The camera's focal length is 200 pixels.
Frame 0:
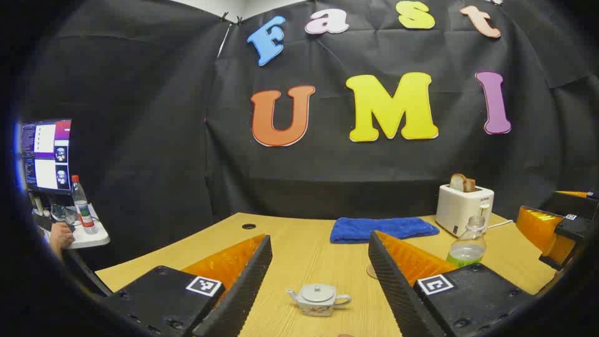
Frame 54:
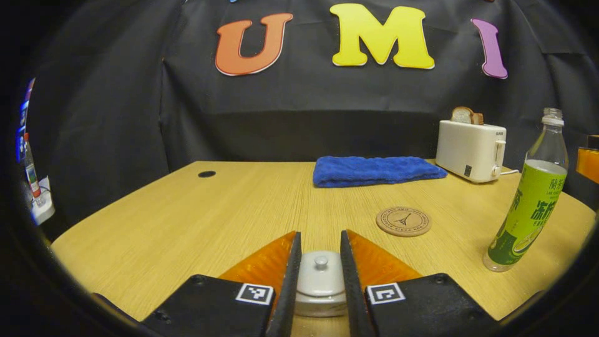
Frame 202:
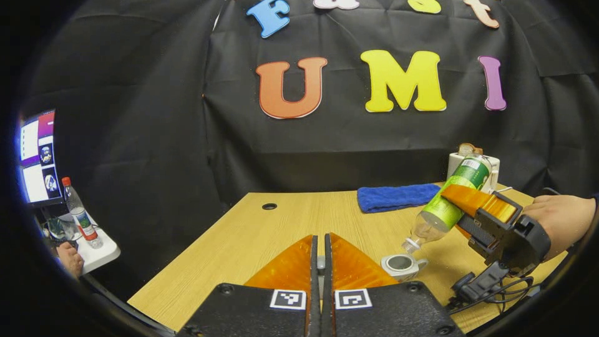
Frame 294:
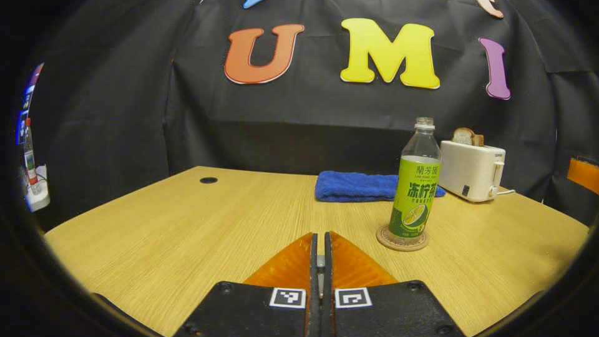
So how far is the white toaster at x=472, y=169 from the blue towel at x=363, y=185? 28.5 centimetres
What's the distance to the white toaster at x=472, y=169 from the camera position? 34.5 centimetres
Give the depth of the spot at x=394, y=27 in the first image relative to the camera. 57.5 centimetres
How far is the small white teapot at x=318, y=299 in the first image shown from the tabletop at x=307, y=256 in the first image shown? 21.6 centimetres
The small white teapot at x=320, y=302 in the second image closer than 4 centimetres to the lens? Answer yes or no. no
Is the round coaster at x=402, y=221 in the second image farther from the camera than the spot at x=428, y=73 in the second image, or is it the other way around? the spot at x=428, y=73 in the second image
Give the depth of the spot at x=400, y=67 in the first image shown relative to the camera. 59.7 centimetres
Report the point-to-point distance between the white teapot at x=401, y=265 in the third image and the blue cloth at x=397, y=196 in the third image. 35.5 centimetres
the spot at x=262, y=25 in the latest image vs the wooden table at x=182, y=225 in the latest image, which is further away the spot at x=262, y=25 in the latest image
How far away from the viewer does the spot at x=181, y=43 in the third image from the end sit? 57.5 centimetres
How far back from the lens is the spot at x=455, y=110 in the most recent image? 47.4 centimetres
